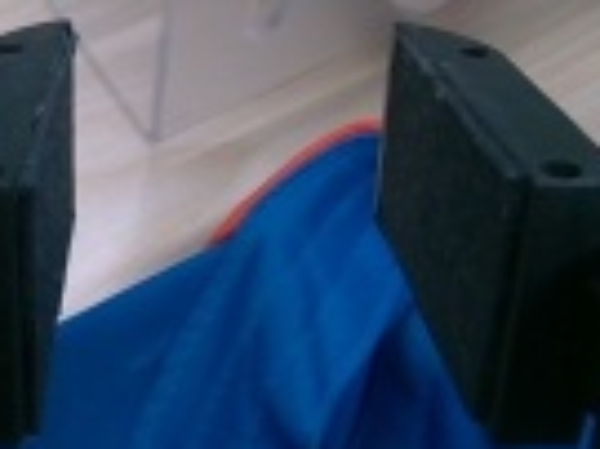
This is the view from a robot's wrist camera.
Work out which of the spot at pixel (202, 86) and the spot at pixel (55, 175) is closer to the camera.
spot at pixel (55, 175)

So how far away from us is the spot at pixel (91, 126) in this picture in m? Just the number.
0.236

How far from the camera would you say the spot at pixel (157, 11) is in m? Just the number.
0.259

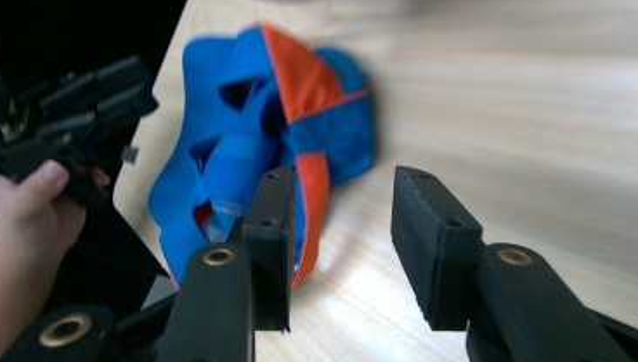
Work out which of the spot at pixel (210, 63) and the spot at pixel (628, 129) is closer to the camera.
spot at pixel (628, 129)

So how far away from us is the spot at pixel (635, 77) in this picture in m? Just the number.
0.142

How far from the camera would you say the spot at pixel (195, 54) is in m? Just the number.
0.318

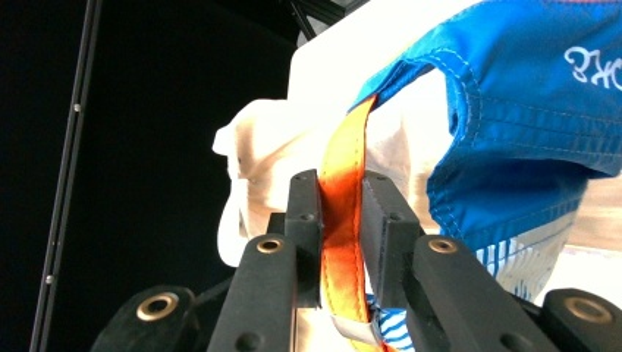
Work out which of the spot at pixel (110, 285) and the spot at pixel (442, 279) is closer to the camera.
spot at pixel (442, 279)

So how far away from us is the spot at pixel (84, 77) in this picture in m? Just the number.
1.021

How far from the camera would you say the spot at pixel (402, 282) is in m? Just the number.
0.081

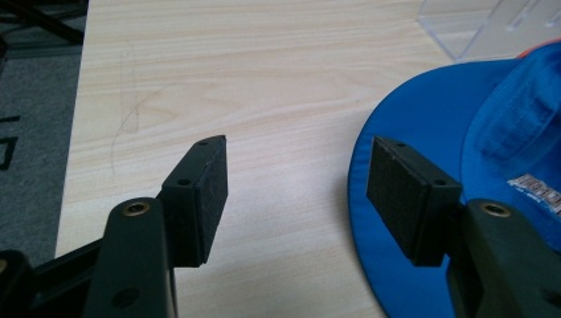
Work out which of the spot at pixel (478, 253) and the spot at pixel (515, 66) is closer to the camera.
spot at pixel (478, 253)

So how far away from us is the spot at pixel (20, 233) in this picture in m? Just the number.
0.703

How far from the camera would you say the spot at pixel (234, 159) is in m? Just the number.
0.167

